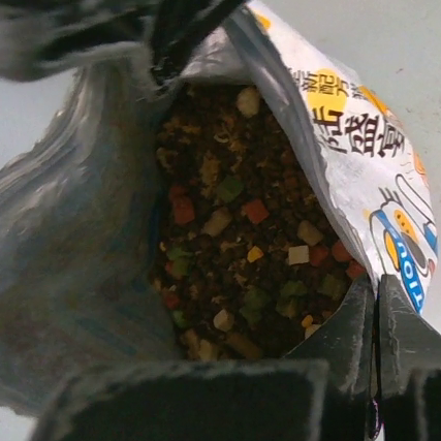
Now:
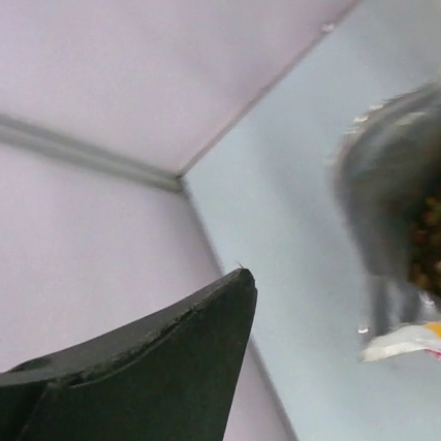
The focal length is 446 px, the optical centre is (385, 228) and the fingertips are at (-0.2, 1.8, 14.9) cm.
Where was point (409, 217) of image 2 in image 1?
[145, 279]
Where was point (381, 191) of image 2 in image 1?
[65, 291]
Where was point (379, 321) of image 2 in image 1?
out of view
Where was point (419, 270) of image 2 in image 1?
[195, 336]
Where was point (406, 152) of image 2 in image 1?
[68, 234]
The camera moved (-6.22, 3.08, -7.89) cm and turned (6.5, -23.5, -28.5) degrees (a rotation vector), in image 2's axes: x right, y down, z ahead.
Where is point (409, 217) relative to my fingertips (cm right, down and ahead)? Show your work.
In image 1: (145, 279)
Lens distortion: small
Corrected for the turn = (145, 279) rotated by (-6.5, 23.5, 28.5) degrees = (333, 254)
Disparity in x = 333 − 409 = -76 px
Pixels from centre = 333 − 385 = -52 px
Depth = (focal length × move right − pixels from centre × move ahead) ÷ disparity = (446 × (-6.22) − (-52) × (-7.89)) ÷ (-76) = (-2774.12 − 410.28) ÷ (-76) = -3184.4 ÷ (-76) = 41.9 cm
Right of the camera = (x − centre x) × depth ÷ focal length = (409 − 385) × 41.9 ÷ 446 = 2.3 cm
Down from the camera = (y − centre y) × depth ÷ focal length = (217 − 228) × 41.9 ÷ 446 = -1.0 cm
Offset = (right, down, depth) − fingertips = (2.3, -1.0, 41.9) − (-0.2, 1.8, 14.9) = (2.5, -2.8, 27.0) cm
If I closed now, would that point be between the fingertips? no
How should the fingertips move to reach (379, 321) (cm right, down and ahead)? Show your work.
In image 1: out of view, so can't triangulate
Depth ≈ 26.0 cm
Right of the camera = (x − centre x) × depth ÷ focal length = (379 − 385) × 26.0 ÷ 446 = -0.3 cm
Down from the camera = (y − centre y) × depth ÷ focal length = (321 − 228) × 26.0 ÷ 446 = 5.4 cm
Offset = (right, down, depth) − fingertips = (-0.3, 5.4, 26.0) − (-0.2, 1.8, 14.9) = (-0.1, 3.6, 11.1) cm
If I closed now, would that point be between the fingertips? no
